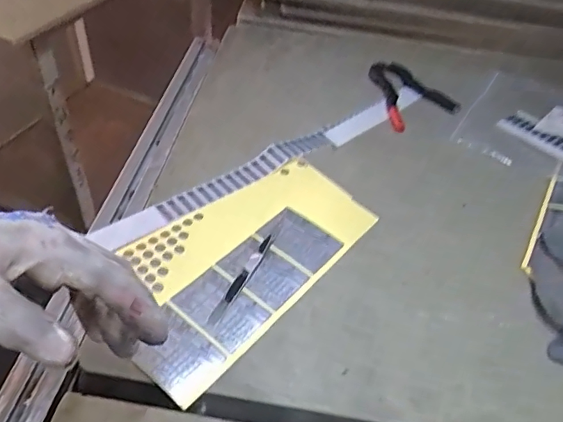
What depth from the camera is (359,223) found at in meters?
0.527

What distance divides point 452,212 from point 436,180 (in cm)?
5.3

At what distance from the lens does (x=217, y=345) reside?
1.354 feet

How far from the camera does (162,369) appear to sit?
39.1 centimetres

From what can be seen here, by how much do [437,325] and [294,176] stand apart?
0.739ft

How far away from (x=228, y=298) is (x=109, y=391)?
120 millimetres

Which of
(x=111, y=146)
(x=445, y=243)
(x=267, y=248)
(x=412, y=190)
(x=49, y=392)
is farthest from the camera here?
(x=111, y=146)

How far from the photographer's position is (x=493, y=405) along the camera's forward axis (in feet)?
1.330

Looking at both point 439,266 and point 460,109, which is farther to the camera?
point 460,109

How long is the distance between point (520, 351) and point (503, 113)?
0.391m

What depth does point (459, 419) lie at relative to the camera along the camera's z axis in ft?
1.283

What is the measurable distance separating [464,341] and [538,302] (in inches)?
3.44

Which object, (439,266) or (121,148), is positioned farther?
(121,148)

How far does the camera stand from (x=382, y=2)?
80.7 cm

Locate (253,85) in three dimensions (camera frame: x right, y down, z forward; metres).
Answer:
(-0.040, -0.176, 0.710)

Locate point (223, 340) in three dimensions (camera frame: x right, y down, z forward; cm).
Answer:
(-4.8, 10.7, 41.7)

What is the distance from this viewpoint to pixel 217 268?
467mm

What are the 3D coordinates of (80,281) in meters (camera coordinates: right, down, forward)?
(-0.107, 0.037, 0.270)

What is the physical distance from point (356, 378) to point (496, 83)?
0.559 m

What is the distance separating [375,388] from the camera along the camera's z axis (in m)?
0.405

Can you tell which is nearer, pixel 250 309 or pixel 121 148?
pixel 250 309

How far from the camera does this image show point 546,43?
884mm

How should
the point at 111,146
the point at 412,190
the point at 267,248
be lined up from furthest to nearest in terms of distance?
the point at 111,146
the point at 412,190
the point at 267,248
